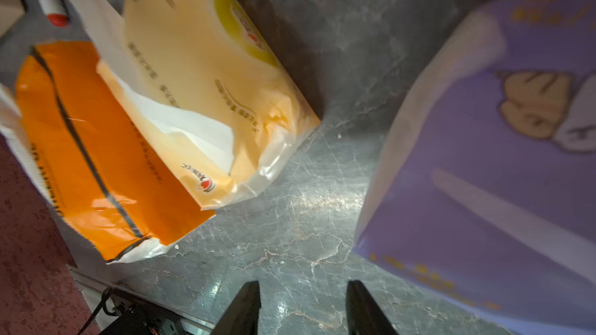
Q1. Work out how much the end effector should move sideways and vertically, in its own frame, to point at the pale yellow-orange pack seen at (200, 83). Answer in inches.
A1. left: 2.0 inches; up: 2.9 inches

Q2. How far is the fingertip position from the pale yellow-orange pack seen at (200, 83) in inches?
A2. approximately 4.2 inches

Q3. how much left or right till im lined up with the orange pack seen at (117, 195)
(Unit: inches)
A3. left: 5.1 inches

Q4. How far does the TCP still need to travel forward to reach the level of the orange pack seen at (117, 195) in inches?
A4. approximately 2.7 inches

